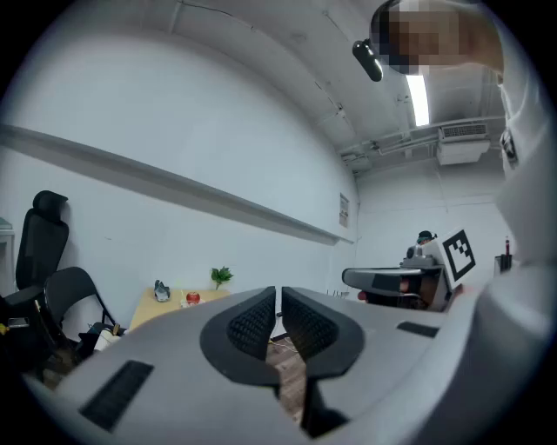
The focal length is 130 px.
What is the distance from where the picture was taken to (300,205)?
1.446m

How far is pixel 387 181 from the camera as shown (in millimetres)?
2382

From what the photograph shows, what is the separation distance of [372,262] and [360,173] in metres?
2.147

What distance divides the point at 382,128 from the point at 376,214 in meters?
1.702

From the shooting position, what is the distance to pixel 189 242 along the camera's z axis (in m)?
0.867

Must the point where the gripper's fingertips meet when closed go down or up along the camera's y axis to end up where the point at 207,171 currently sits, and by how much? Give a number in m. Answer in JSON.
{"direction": "up", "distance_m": 0.412}

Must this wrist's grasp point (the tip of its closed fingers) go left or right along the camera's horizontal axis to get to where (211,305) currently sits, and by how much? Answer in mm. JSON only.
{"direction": "left", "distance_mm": 52}

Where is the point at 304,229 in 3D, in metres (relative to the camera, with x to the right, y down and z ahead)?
(0.348, 0.099, 1.715)

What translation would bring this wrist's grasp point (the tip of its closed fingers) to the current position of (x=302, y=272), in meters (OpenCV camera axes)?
(0.315, 0.607, 1.542)

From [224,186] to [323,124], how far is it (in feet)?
6.780

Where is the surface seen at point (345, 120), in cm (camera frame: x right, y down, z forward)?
(103.9, -158.7, 160.2)

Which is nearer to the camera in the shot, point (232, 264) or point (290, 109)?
point (232, 264)

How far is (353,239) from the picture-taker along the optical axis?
2513 millimetres

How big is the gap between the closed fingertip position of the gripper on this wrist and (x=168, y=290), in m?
0.928

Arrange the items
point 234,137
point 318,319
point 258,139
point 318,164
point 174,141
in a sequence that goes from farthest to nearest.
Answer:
point 318,164 > point 258,139 > point 234,137 > point 174,141 > point 318,319

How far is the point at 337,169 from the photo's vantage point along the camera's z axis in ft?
7.380

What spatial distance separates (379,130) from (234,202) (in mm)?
2639

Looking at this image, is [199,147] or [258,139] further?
[258,139]

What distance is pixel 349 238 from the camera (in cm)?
235.5

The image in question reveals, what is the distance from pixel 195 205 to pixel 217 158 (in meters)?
0.393

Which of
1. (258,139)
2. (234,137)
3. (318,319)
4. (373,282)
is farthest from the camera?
(258,139)

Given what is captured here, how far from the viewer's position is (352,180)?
275.6cm

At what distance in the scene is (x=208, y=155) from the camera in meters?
0.831

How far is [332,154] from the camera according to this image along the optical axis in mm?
2208

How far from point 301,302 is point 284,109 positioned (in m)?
2.047

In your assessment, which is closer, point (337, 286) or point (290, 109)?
point (290, 109)

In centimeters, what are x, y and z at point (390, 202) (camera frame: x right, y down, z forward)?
(237.5, -43.3, 226.8)
